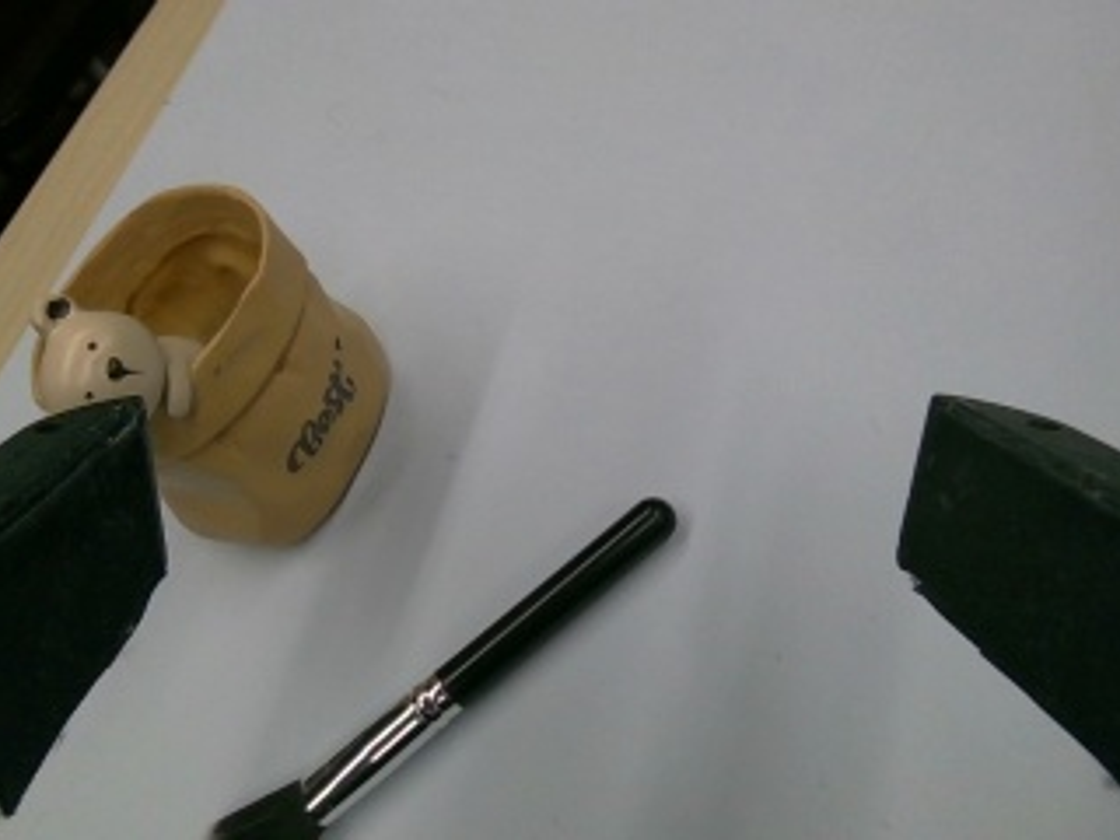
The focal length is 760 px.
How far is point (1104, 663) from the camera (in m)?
0.067
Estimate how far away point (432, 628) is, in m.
0.214
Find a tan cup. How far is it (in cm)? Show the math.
Position in the image: (197, 267)
Edges: (105, 235), (341, 498)
Span in the image = √((341 − 105)² + (498 − 235)²) = 353 px
True span ≈ 10.2 cm
Depth = focal length × true span / span in the image = 760 × 10.2 / 353 = 22.0 cm
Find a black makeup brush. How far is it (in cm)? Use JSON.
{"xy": [313, 806], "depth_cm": 19.5}
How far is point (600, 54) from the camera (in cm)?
29.4
